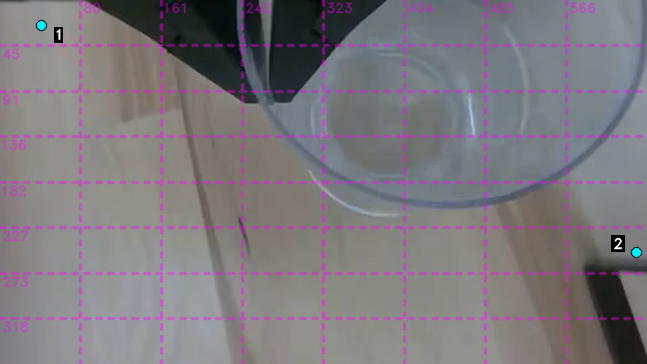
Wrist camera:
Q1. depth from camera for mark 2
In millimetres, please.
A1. ~156 mm

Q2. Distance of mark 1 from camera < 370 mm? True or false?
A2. true

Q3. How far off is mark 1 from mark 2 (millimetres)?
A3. ~235 mm

